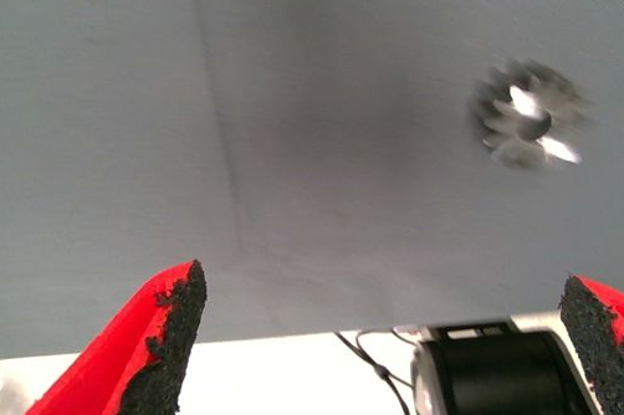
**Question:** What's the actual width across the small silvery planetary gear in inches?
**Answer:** ~1.9 inches.

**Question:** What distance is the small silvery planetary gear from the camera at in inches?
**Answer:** ~8.4 inches.

